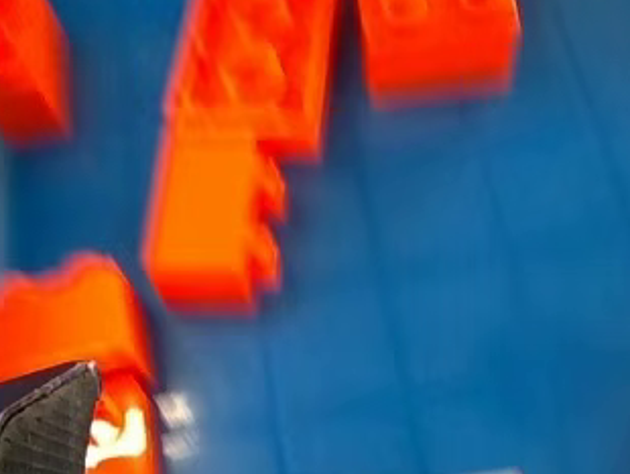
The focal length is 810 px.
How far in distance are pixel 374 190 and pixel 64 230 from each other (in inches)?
2.69

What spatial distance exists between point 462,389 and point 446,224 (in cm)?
3.6

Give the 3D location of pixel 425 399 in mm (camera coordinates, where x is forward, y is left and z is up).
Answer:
(148, -20, -30)

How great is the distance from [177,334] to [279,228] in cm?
3.1

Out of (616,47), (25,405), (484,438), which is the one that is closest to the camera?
(25,405)

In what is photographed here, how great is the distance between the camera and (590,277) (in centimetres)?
15.8

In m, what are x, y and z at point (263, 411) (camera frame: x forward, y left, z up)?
(0.149, 0.010, -0.033)

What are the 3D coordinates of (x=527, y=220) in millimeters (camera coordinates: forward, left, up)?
(166, -42, 3)

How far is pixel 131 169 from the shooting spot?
18.0 centimetres

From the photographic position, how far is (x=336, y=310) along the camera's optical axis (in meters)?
0.159

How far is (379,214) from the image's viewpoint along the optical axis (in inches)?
6.66

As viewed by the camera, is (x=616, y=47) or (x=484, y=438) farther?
(x=616, y=47)

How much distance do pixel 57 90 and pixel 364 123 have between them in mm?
72

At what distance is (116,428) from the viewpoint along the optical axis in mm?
141

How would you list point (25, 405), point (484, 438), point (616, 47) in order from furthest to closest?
1. point (616, 47)
2. point (484, 438)
3. point (25, 405)

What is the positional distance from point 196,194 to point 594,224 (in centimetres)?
8.0

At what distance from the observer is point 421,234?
16.6 centimetres

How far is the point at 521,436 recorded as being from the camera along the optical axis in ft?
0.466

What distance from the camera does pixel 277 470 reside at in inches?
5.65

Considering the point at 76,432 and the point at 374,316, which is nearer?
the point at 76,432

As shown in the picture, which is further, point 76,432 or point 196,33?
point 196,33

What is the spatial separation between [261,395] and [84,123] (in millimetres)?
81

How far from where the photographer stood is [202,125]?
0.171 metres
